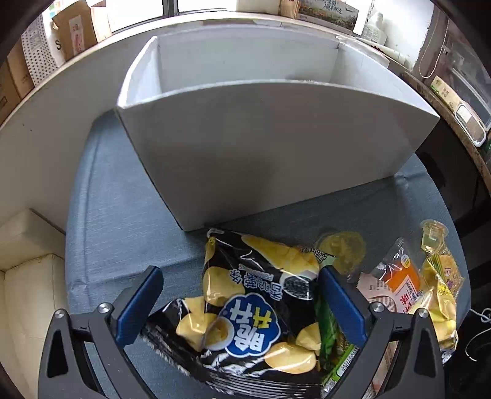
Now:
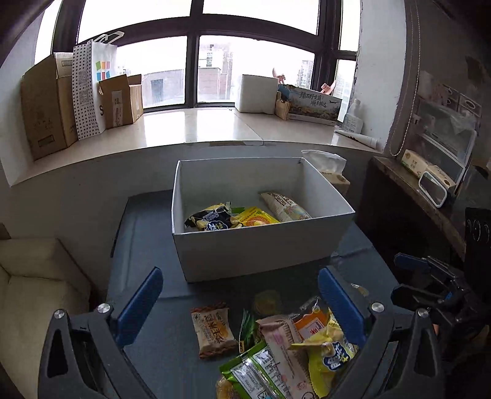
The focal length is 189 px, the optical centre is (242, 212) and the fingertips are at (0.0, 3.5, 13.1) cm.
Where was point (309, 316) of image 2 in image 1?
[399, 272]
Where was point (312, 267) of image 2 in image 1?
[374, 192]
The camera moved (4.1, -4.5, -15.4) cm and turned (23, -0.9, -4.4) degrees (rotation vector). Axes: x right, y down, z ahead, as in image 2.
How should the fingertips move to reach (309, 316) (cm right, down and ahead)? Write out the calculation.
In image 1: (399, 272)
Lens distortion: too large to triangulate
Estimated depth ≈ 24.2 cm
Right of the camera ≈ 10.2 cm
Down from the camera ≈ 15.6 cm
From the fingertips = (right, down, depth) − fingertips = (10.2, 15.6, 24.2) − (0.0, 3.5, 13.1) = (10.2, 12.1, 11.1) cm
Is that point where the fingertips would close? no
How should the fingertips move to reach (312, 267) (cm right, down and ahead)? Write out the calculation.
In image 1: (374, 192)
Lens distortion: too large to triangulate
Estimated depth ≈ 33.4 cm
Right of the camera ≈ 13.4 cm
Down from the camera ≈ 10.5 cm
From the fingertips = (right, down, depth) − fingertips = (13.4, 10.5, 33.4) − (0.0, 3.5, 13.1) = (13.4, 7.0, 20.3) cm
Is that point where the fingertips would close? no
